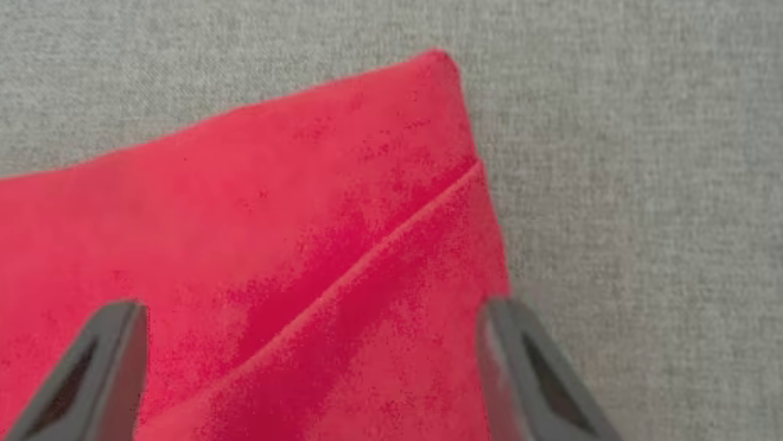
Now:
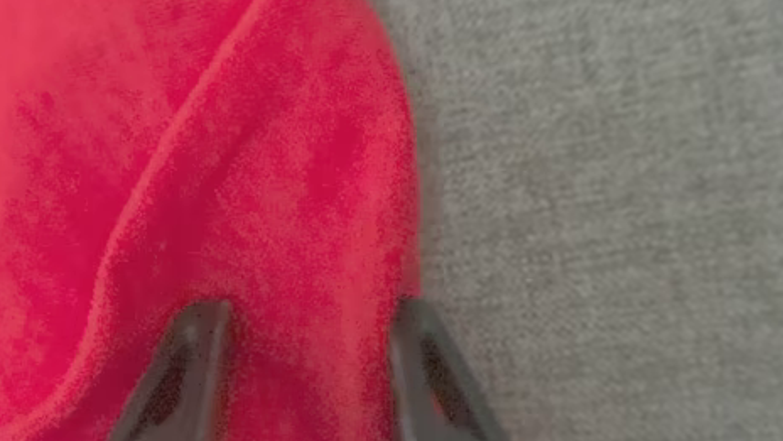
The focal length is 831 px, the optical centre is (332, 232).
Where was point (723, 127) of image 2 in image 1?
[686, 340]
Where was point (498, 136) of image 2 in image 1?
[556, 317]
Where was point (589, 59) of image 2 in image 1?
[617, 285]
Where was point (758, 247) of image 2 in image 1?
[697, 413]
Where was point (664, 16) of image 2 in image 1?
[663, 270]
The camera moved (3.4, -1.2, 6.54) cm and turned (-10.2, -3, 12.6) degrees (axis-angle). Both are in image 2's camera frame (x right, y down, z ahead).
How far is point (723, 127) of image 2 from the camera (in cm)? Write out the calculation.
Match in image 1: (686, 340)
Lens distortion: small
Without the rotation = (686, 340) rotated by (10.2, 3, -12.6) degrees = (738, 107)
Parallax in y = 107 - 127 = -20 px
Pixels from centre = 107 - 232 = -125 px
Depth = (focal length × move down - pixels from centre × move ahead) / parallax = (831 × (-1.2) - (-125) × 6.54) / (-20) = (-997.2 - (-817.5)) / (-20) = -179.7 / (-20) = 9.0 cm
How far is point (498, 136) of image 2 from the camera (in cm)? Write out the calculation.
Match in image 1: (556, 317)
Lens distortion: small
Without the rotation = (556, 317) rotated by (10.2, 3, -12.6) degrees = (601, 113)
Parallax in x = 601 - 498 = 103 px
Pixels from centre = 601 - 332 = 269 px
Depth = (focal length × move right - pixels from centre × move ahead) / parallax = (831 × 3.4 - 269 × 6.54) / 103 = (2825.4 - 1759.26) / 103 = 1066.14 / 103 = 10.4 cm
